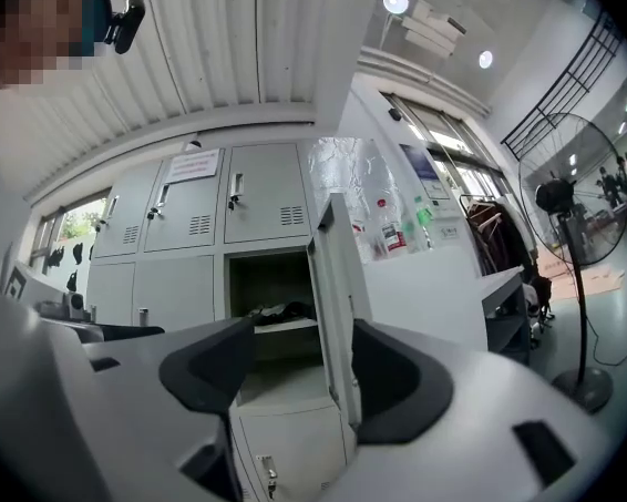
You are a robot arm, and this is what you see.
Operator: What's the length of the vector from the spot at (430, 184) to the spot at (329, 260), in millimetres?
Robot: I'd say 1577 millimetres.
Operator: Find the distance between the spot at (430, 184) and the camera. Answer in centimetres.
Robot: 131.7 centimetres.
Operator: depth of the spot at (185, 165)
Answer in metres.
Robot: 0.503 metres or so.
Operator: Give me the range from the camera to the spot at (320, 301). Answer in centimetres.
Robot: It's 43.6 centimetres away.
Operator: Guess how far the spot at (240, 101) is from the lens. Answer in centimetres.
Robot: Its depth is about 111.4 centimetres.
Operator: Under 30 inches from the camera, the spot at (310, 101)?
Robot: No
